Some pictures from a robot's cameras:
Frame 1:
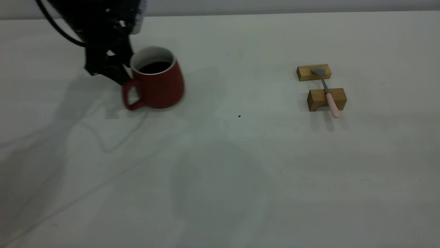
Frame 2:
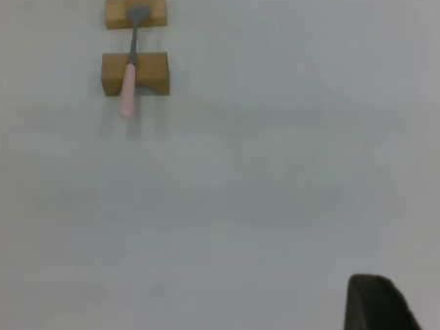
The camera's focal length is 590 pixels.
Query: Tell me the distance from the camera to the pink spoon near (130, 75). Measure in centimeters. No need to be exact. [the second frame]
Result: 53 cm
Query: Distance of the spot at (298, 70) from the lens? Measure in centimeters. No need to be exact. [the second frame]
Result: 59 cm
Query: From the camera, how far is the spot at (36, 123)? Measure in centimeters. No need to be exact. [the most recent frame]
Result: 56 cm
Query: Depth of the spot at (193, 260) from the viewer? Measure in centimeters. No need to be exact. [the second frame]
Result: 50 cm
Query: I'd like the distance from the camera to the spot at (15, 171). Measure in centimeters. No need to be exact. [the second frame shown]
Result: 53 cm
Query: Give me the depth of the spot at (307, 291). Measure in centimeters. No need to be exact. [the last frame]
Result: 49 cm
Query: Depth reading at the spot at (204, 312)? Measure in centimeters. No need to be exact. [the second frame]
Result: 48 cm
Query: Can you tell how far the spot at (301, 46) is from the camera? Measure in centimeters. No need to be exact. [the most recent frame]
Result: 60 cm
